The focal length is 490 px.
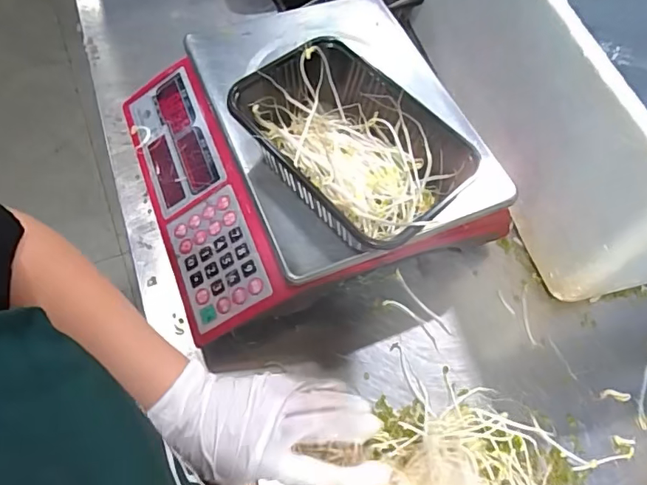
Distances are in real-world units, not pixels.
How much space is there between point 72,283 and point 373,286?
0.28 m

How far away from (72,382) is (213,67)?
342 mm

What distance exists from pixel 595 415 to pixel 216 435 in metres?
0.35

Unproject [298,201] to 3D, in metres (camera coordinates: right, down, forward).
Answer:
(-0.022, -0.035, 0.416)

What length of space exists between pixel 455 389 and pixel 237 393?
0.21 m

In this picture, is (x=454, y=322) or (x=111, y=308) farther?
(x=454, y=322)

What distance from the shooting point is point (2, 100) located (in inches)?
66.64

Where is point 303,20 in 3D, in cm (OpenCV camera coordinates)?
(-2.1, -23.1, 51.6)

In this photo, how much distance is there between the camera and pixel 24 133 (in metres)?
1.69

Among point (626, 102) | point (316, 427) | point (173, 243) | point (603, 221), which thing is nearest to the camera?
point (316, 427)

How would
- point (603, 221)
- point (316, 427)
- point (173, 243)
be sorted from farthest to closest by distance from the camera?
point (173, 243)
point (603, 221)
point (316, 427)

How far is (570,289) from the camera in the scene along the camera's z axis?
47.6cm

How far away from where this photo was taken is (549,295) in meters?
0.51

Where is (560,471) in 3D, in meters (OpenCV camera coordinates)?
(0.207, 0.200, 0.429)

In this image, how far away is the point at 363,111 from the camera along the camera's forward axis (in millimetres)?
424

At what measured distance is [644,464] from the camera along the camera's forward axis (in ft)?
1.43

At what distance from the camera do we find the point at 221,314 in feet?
1.38

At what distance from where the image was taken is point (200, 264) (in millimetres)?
445

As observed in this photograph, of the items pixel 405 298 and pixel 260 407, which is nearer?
pixel 260 407

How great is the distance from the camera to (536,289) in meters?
0.51

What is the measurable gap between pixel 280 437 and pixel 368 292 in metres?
0.20

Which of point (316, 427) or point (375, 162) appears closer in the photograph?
point (316, 427)

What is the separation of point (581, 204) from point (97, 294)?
0.41 metres
